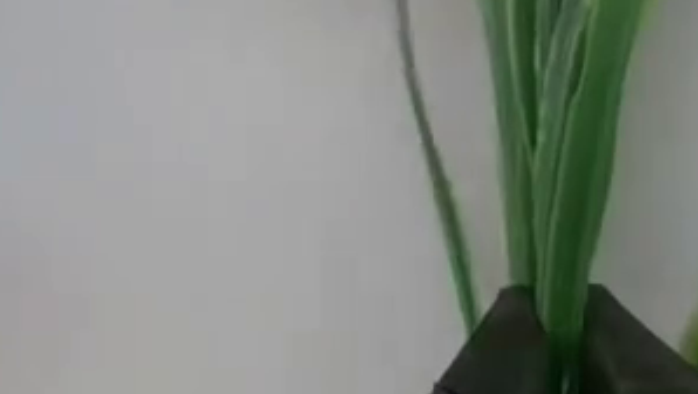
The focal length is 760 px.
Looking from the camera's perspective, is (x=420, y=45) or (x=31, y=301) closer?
(x=420, y=45)

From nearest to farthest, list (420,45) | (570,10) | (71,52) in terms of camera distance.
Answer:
1. (570,10)
2. (420,45)
3. (71,52)

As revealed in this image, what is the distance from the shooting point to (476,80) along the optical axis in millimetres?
127

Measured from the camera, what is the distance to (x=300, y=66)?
13.6cm

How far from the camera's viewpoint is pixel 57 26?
150 mm

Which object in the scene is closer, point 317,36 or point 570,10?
point 570,10

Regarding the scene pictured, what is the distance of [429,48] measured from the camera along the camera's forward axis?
12.9 centimetres

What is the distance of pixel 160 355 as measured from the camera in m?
0.15

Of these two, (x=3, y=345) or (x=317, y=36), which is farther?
(x=3, y=345)

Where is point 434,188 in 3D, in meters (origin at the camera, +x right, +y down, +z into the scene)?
(0.015, -0.001, 0.130)

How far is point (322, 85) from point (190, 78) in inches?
0.97

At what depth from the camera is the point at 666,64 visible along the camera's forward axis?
11.6 centimetres

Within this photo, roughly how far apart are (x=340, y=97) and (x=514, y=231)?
0.04m

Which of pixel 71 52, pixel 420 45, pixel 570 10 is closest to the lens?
pixel 570 10

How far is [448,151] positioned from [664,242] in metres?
0.04

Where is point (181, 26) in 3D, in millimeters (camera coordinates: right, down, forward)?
(-29, -30, 143)

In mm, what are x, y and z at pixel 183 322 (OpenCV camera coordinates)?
(-30, 23, 148)

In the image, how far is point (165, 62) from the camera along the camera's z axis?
144mm

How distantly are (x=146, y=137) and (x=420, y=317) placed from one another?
6.0 cm

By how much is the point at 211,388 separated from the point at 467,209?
0.193 ft

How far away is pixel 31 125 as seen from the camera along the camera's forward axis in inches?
6.06

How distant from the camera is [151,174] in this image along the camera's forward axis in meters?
0.15

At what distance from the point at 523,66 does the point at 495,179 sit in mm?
21
